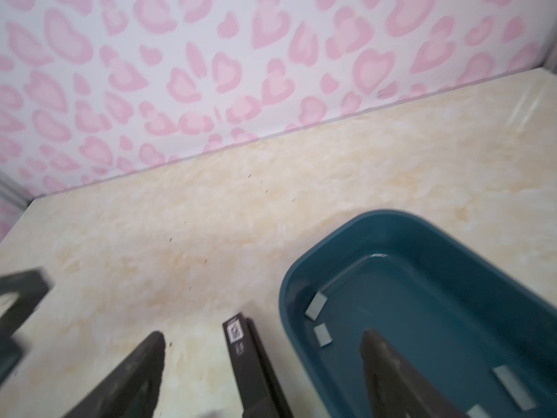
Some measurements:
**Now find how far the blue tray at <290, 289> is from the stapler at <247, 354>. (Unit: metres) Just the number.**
0.068

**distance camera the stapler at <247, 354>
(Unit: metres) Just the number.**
0.214

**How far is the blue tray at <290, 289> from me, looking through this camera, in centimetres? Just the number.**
22.8

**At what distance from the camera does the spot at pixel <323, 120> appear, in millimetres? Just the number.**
506

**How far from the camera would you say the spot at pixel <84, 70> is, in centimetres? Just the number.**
40.0

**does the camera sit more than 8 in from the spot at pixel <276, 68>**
yes

